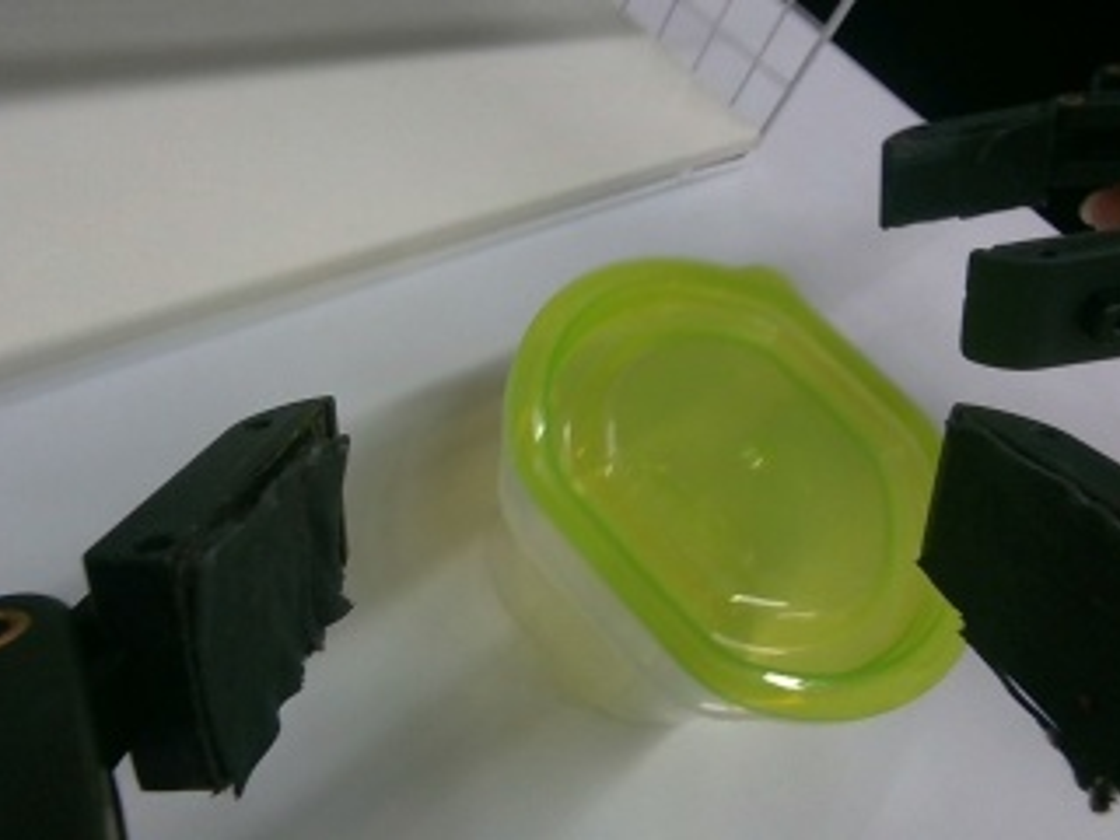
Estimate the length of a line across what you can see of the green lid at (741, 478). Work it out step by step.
Actual size ≈ 10.3 cm
Edges: (558, 295), (939, 676)
Size in pixels = √((939 − 558)² + (676 − 295)²) = 539 px
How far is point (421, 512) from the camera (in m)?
0.187
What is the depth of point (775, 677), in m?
0.124
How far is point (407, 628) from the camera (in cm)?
16.9
